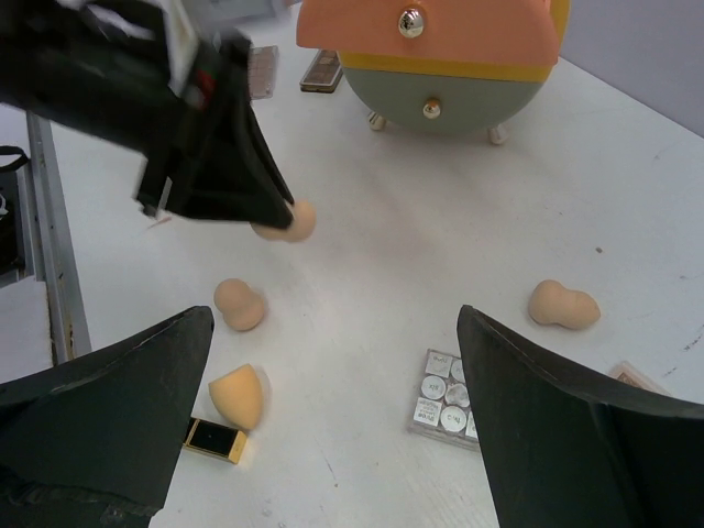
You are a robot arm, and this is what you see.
sideways offset the case near column 215, row 440 vs gripper
Answer:
left by 10.1 cm
How far is the sponges near column 239, row 304 from the end effector fingertips?
Answer:
25.2 cm
Distance from the end of the fingers to the square palette near column 444, row 400, please.
Answer:
22.9 cm
